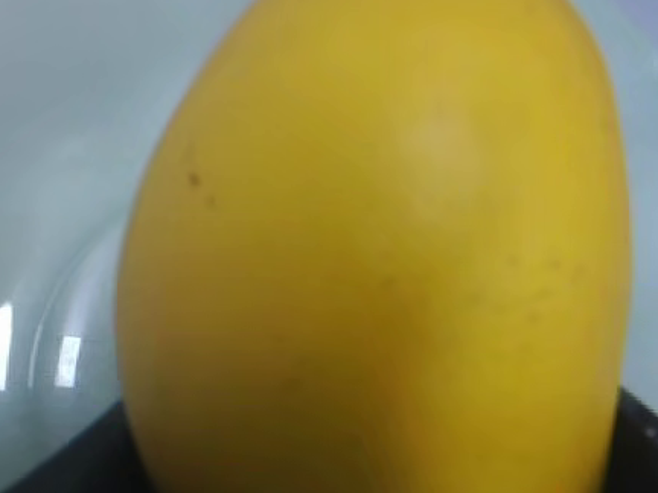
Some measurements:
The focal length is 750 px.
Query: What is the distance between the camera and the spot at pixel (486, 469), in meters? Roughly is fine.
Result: Roughly 0.08 meters from the viewpoint.
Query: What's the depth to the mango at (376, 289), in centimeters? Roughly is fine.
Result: About 7 centimeters from the camera.
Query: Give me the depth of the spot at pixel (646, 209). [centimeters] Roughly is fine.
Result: I'd estimate 23 centimeters.
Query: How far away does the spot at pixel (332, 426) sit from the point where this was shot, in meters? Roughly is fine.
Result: Approximately 0.08 meters.
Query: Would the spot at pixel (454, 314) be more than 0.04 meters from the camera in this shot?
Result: yep
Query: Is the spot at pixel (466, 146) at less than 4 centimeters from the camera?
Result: nope
